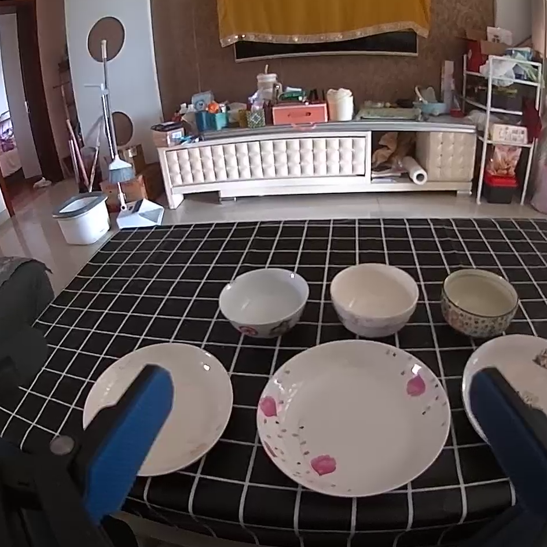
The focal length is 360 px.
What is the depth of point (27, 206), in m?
2.390
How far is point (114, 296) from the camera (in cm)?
54.5
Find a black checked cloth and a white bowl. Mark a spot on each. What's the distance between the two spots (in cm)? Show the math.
Black checked cloth: pixel (151, 286), depth ≈ 56.6 cm
White bowl: pixel (263, 302), depth ≈ 48.5 cm
Gap in the image plane ≈ 21.6 cm
Depth gap = 56.6 - 48.5 = 8.1 cm
Straight-line distance = √(gap in the image plane² + depth gap²) = √(21.6² + 8.1²) = 23.1 cm
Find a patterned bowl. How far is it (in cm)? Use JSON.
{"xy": [479, 302], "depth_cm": 44.1}
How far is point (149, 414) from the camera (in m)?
0.089
